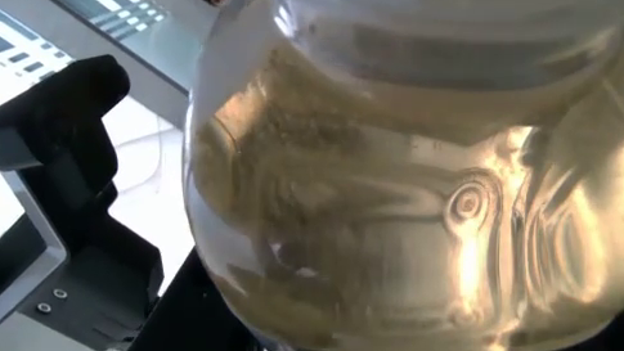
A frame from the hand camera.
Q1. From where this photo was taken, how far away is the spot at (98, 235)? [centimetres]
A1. ~26.1 centimeters

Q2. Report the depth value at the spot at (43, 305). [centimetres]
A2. ~26.6 centimeters

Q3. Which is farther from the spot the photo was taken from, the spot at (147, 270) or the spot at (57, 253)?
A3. the spot at (147, 270)

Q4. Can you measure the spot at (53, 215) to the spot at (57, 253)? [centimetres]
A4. ~2.9 centimeters

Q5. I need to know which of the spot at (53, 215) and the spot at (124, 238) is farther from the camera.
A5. the spot at (124, 238)

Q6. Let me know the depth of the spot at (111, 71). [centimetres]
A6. ~25.8 centimeters

